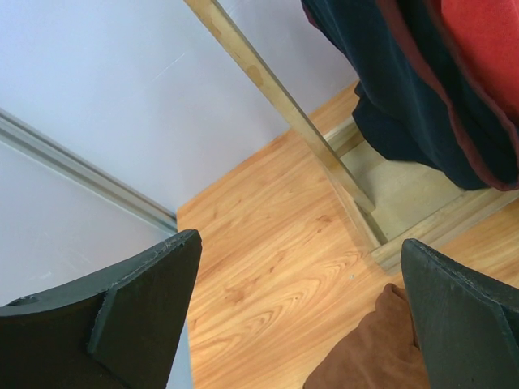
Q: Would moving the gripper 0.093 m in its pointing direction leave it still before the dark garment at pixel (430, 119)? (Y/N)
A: Y.
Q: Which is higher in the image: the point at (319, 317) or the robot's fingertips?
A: The robot's fingertips.
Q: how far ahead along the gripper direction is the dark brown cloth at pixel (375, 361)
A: 0.018 m.
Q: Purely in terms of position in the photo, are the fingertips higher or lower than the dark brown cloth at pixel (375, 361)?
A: Higher.
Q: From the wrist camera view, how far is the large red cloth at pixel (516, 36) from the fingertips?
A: 0.171 m.
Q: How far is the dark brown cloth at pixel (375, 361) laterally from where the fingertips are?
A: Right by 0.074 m.
